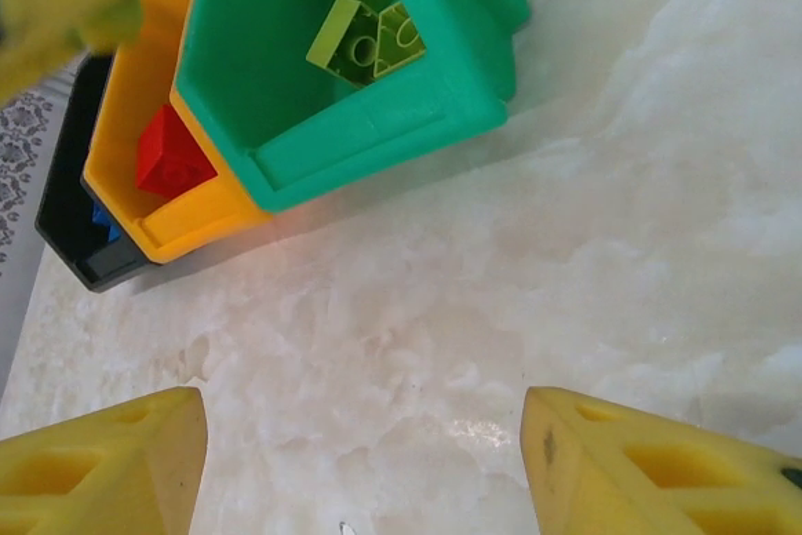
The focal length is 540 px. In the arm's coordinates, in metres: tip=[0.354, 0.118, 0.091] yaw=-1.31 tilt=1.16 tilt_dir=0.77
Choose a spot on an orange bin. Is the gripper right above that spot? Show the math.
Orange bin: at (215, 210)
Where the gripper would land: (593, 438)
Gap right in the picture ≈ -0.147 m
Gap up in the picture ≈ 0.111 m
Picture right, in the arm's axes = (cos(yaw), sin(yaw)) = (cos(-1.31), sin(-1.31)) = (0.258, -0.966)
Picture up, in the arm's axes = (-sin(yaw), cos(yaw)) = (0.966, 0.258)
Move = gap right · picture right + gap up · picture up = -0.147 · (0.258, -0.966) + 0.111 · (0.966, 0.258) = (0.069, 0.171) m
Target = tip + move = (0.354, 0.118) + (0.069, 0.171) = (0.423, 0.289) m
Length of the move = √(0.069² + 0.171²) = 0.184 m
Lined up (within 0.02 m)? 0.184 ≥ 0.02, so no
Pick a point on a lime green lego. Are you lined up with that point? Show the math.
Lime green lego: at (343, 46)
Where the gripper would land: (593, 438)
Gap right in the picture ≈ -0.060 m
Gap up in the picture ≈ 0.158 m
Picture right, in the arm's axes = (cos(yaw), sin(yaw)) = (cos(-1.31), sin(-1.31)) = (0.258, -0.966)
Picture up, in the arm's axes = (-sin(yaw), cos(yaw)) = (0.966, 0.258)
Move = gap right · picture right + gap up · picture up = -0.060 · (0.258, -0.966) + 0.158 · (0.966, 0.258) = (0.137, 0.099) m
Target = tip + move = (0.354, 0.118) + (0.137, 0.099) = (0.491, 0.217) m
Length of the move = √(0.137² + 0.099²) = 0.169 m
Lined up (within 0.02 m)? 0.169 ≥ 0.02, so no
